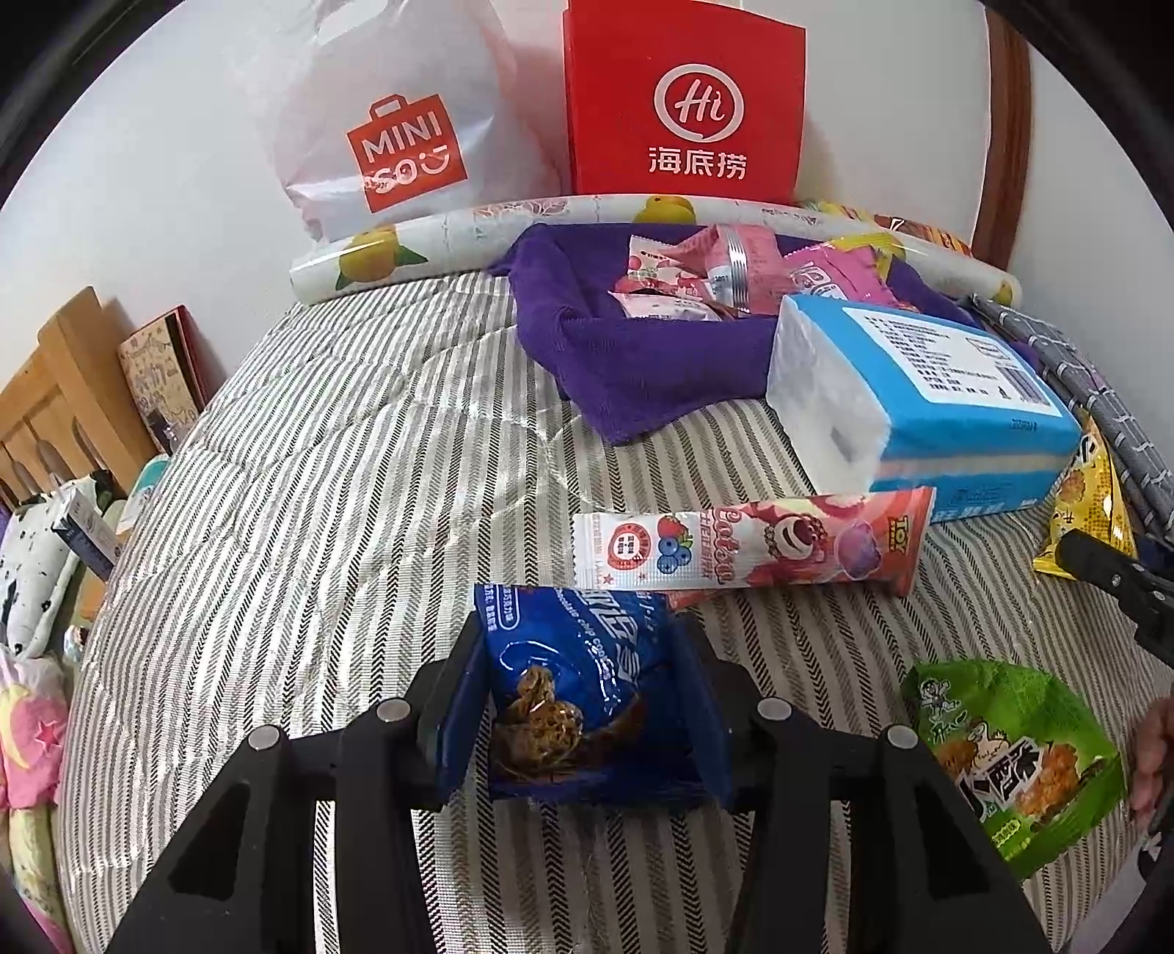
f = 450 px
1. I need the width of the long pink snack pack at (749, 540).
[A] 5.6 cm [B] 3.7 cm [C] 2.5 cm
[C] 2.5 cm
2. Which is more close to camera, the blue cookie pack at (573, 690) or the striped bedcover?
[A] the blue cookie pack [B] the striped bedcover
[A] the blue cookie pack
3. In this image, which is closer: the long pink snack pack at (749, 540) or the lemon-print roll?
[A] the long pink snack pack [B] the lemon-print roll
[A] the long pink snack pack
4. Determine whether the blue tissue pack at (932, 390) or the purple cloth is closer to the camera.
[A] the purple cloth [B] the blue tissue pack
[B] the blue tissue pack
